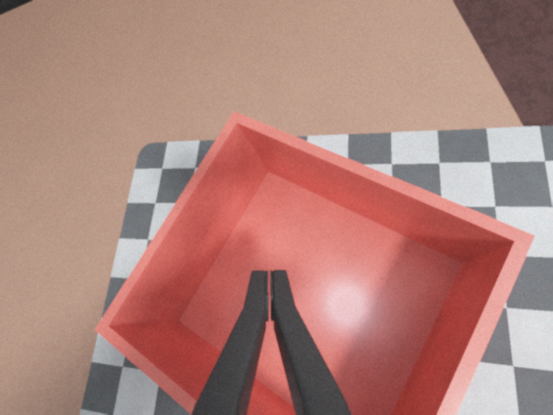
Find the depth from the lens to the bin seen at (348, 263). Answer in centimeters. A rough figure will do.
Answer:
About 25 centimeters from the camera.
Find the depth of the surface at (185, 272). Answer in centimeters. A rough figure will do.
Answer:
About 25 centimeters from the camera.
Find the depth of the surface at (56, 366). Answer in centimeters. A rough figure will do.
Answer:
About 29 centimeters from the camera.
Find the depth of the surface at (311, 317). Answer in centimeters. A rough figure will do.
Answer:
About 25 centimeters from the camera.
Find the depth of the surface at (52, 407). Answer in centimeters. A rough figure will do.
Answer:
About 28 centimeters from the camera.
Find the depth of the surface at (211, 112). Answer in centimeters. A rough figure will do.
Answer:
About 33 centimeters from the camera.
